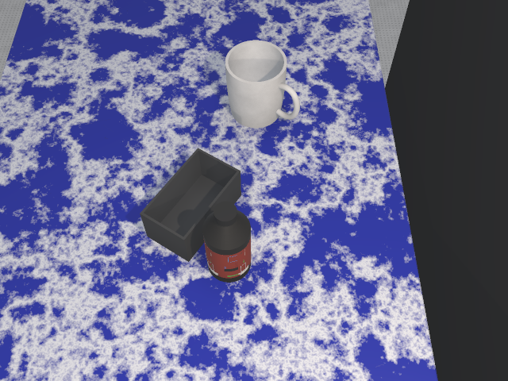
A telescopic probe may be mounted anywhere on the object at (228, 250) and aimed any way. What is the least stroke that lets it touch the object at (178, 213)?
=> about 0.7 inches
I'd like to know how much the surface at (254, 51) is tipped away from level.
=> about 90°
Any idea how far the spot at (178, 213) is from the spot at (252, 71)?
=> about 11.4 inches
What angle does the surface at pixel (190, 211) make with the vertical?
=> about 90°
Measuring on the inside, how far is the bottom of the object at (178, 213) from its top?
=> about 2.6 inches
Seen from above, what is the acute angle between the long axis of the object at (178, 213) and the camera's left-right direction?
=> about 57°
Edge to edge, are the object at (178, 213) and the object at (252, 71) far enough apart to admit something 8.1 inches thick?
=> no
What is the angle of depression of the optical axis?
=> about 57°
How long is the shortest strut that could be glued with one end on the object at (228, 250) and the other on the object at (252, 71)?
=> about 8.7 inches
